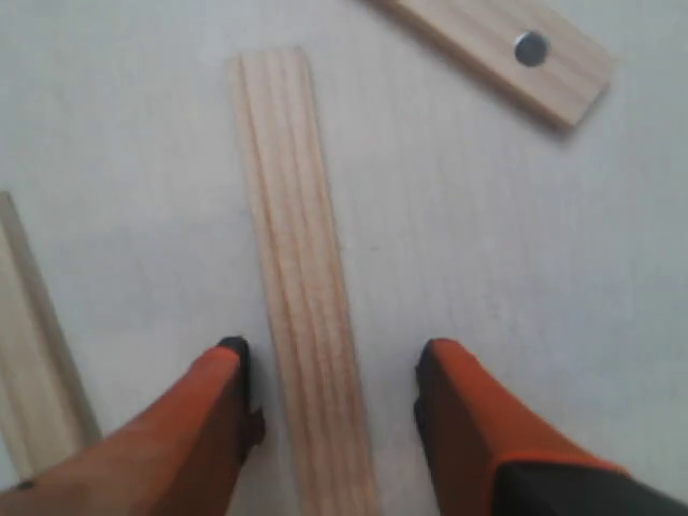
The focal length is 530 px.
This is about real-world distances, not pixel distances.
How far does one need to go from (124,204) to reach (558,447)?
10.3 cm

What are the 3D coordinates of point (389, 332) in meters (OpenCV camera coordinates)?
(0.011, 0.024, 0.129)

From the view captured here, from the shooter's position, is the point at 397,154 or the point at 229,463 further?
the point at 397,154

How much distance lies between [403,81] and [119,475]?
97 mm

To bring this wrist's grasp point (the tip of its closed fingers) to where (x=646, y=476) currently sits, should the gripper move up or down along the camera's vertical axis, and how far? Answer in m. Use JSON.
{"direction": "down", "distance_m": 0.028}

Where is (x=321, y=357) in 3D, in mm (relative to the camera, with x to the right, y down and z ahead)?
(-5, 29, 126)

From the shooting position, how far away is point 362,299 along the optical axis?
0.422ft

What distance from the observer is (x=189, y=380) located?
9.3cm

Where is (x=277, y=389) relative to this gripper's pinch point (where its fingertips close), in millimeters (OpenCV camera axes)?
(-15, 6, 10)

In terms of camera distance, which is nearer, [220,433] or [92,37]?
[220,433]

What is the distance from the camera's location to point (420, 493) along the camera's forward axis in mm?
132

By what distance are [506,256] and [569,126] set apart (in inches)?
1.28

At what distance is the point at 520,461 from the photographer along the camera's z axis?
0.236 ft

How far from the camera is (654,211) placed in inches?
5.00

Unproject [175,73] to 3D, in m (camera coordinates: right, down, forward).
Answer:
(-0.039, -0.038, 0.124)

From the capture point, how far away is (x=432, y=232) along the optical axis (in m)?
0.13

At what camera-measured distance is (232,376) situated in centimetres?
9.8

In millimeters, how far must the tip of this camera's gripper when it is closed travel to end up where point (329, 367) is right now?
7

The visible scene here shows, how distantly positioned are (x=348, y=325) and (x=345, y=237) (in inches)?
0.84

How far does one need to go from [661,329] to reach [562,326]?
0.078ft

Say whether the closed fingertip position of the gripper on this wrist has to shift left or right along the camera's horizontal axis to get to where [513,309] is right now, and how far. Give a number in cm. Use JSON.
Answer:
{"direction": "right", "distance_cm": 4.2}

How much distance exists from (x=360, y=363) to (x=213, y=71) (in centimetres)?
7.8

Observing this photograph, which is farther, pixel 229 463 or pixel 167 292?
pixel 167 292

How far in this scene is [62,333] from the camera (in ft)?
0.42

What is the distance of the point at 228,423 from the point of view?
96mm
